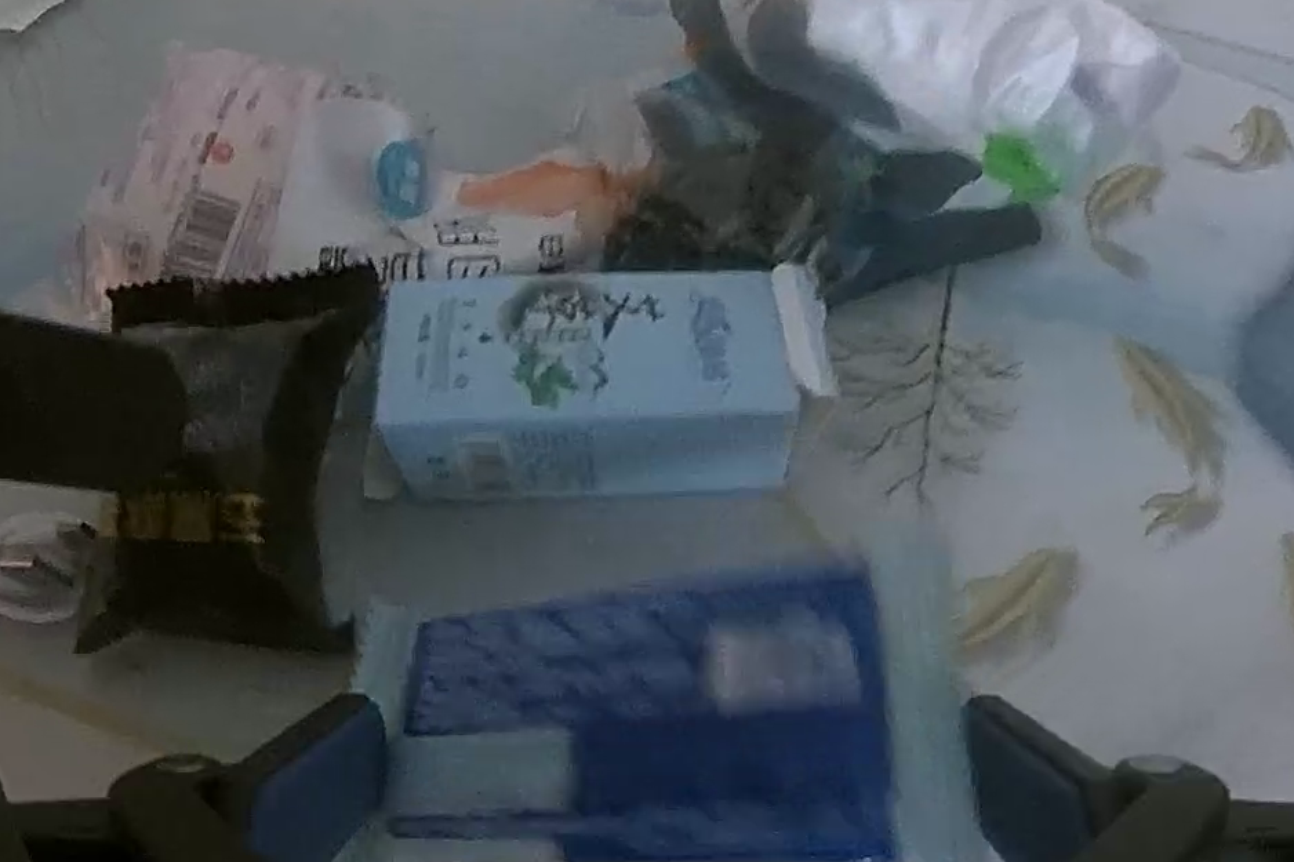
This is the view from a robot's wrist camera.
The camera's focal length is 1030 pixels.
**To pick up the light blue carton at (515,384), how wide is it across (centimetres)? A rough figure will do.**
It's about 4 cm across.

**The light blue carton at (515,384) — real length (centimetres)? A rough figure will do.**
I make the light blue carton at (515,384) about 8 cm.

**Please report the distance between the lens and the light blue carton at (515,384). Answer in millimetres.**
It's roughly 167 mm from the lens.

